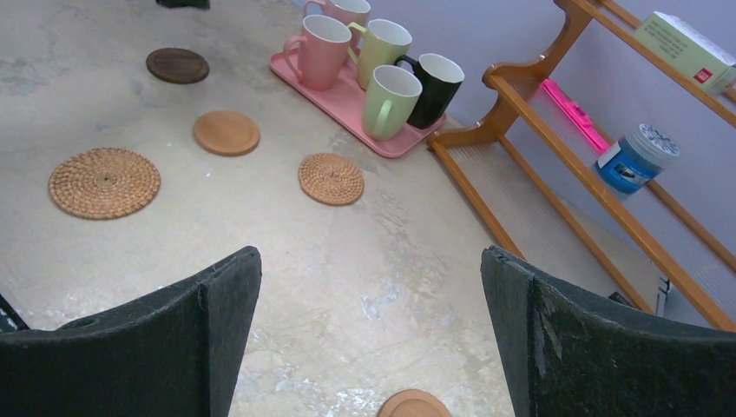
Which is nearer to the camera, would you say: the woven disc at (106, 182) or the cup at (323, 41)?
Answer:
The woven disc.
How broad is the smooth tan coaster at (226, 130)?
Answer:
Around 8.9 centimetres.
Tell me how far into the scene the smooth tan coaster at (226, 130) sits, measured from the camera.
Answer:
Around 54.3 centimetres.
